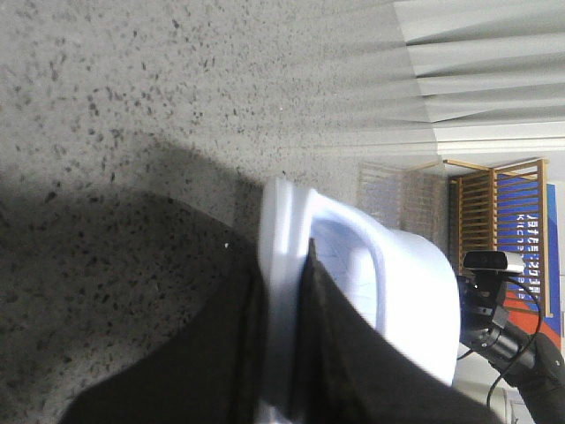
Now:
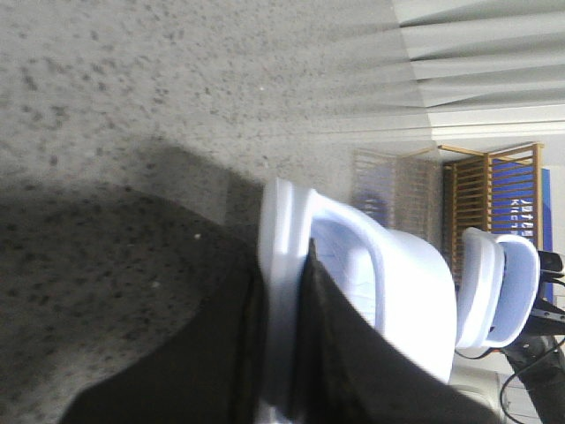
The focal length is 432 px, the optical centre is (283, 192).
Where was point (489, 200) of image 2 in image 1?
[495, 215]
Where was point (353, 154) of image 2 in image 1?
[361, 166]
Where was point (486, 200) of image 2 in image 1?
[492, 215]
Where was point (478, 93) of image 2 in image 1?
[483, 109]
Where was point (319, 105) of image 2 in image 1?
[329, 119]
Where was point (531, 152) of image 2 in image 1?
[535, 167]
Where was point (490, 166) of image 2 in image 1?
[495, 181]
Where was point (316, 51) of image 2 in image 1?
[327, 69]
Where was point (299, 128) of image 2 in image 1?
[311, 140]
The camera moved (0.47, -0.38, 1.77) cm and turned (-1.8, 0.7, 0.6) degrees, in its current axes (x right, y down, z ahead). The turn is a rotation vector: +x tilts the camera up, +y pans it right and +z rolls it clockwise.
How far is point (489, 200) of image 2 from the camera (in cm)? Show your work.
Same point in image 1: (495, 215)
Lens distortion: small
Corrected for the turn = (495, 215) rotated by (1.8, -0.7, -0.6) degrees = (488, 199)
Disparity in x = 488 - 489 = -1 px, too small to triangulate
Depth ~ 130.8 cm
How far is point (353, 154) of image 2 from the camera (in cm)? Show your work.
Same point in image 1: (361, 166)
Lens distortion: small
Corrected for the turn = (361, 166) rotated by (1.8, -0.7, -0.6) degrees = (355, 152)
Disparity in x = 355 - 353 = 2 px, too small to triangulate
Depth ~ 40.9 cm
